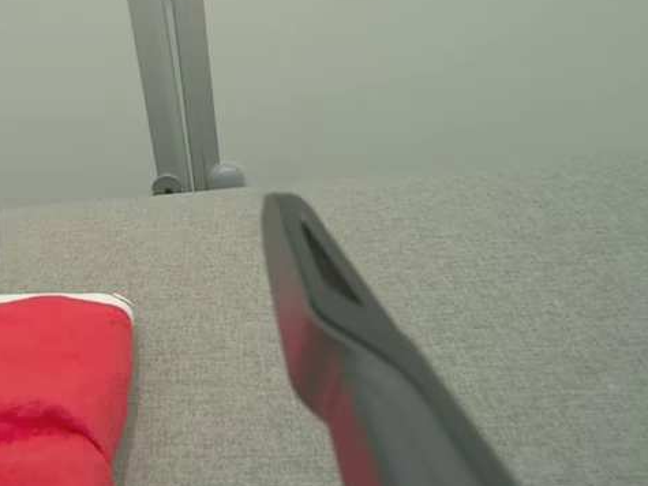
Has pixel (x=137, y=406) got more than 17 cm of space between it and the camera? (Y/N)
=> Y
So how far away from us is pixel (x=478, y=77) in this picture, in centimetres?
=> Around 73.3 cm.
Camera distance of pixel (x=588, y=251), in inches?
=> 15.2 in from the camera.
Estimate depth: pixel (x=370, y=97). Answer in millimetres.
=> It's about 731 mm away.
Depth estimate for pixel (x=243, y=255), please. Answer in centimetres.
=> 37.8 cm.
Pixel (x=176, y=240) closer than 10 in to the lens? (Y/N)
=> N
